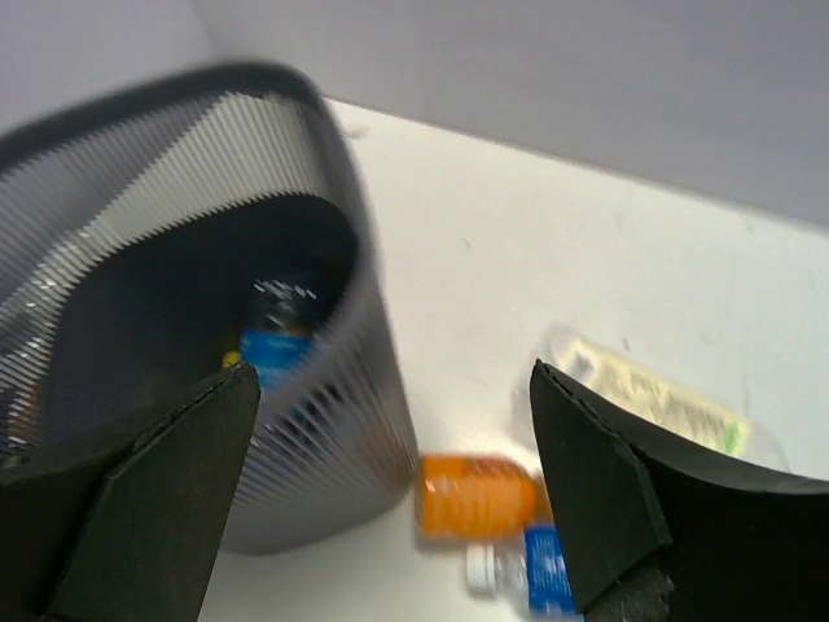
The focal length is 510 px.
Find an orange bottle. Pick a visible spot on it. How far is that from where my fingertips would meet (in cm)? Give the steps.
Where the fingertips would meet: at (393, 375), depth ≈ 14.9 cm
Orange bottle: at (473, 498), depth ≈ 37.5 cm
Ahead = object depth - fingertip depth = 37.5 - 14.9 = 22.6 cm
Right of the fingertips ≈ 5.0 cm
Down from the fingertips ≈ 11.6 cm
Total distance = √(ahead² + right² + down²) = √(22.6² + 5.0² + 11.6²) = 25.9 cm
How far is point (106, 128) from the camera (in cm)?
32.8
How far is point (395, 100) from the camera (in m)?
0.71
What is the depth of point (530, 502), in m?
0.39
